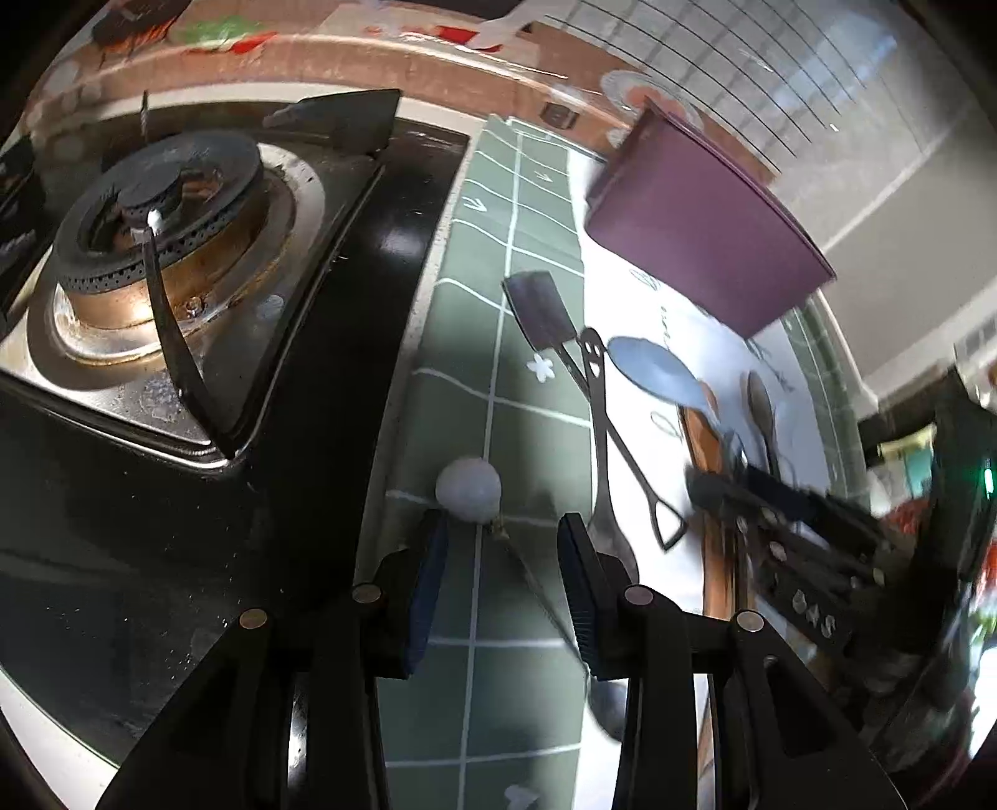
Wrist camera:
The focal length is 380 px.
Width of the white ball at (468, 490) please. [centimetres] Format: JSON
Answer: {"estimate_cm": 2.2}
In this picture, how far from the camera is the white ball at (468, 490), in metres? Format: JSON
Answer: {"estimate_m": 0.122}
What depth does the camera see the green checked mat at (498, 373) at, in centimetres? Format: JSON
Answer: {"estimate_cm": 16.0}
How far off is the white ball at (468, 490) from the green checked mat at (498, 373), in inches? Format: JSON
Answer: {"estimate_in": 2.3}
